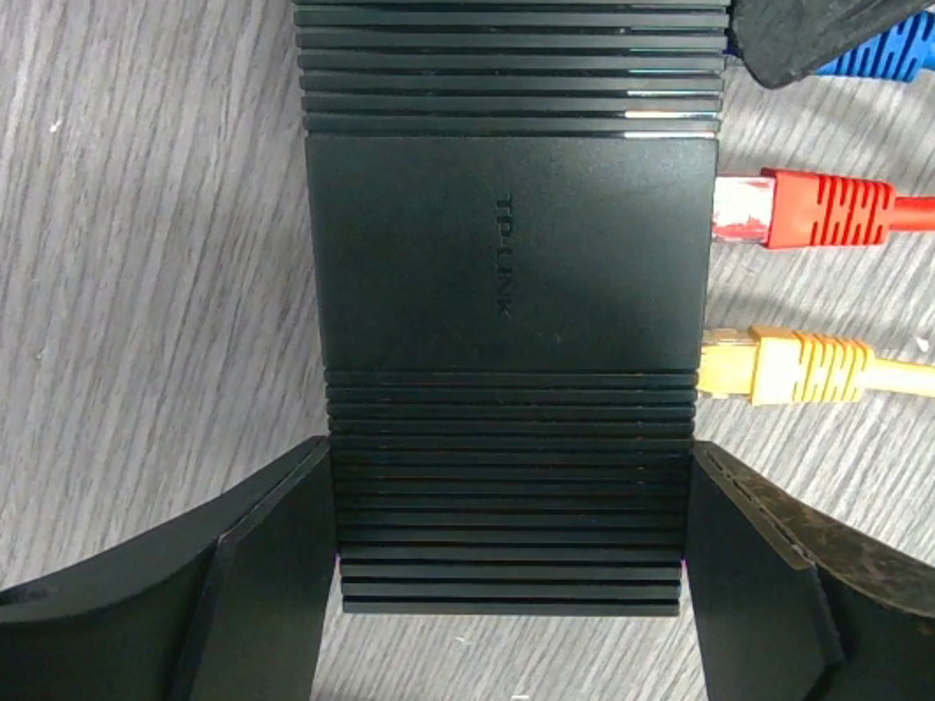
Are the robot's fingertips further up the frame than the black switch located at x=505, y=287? No.
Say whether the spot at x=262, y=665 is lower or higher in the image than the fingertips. Lower.
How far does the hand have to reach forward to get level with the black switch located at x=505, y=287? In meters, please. Roughly 0.007 meters.
